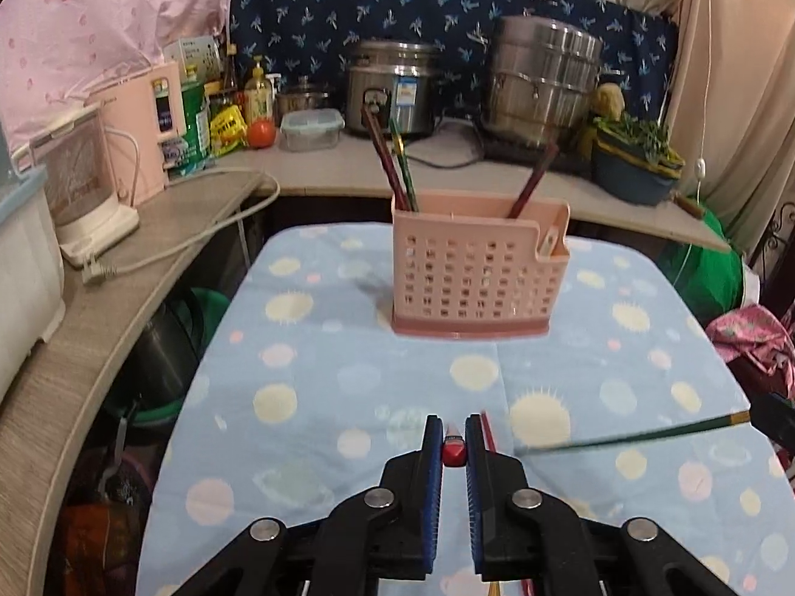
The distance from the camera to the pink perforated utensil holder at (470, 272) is 36.4 cm.
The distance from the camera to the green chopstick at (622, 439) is 33.2 cm.
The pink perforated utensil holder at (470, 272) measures 17.9 cm across.
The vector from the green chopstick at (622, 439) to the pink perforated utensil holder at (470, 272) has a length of 22.6 cm.
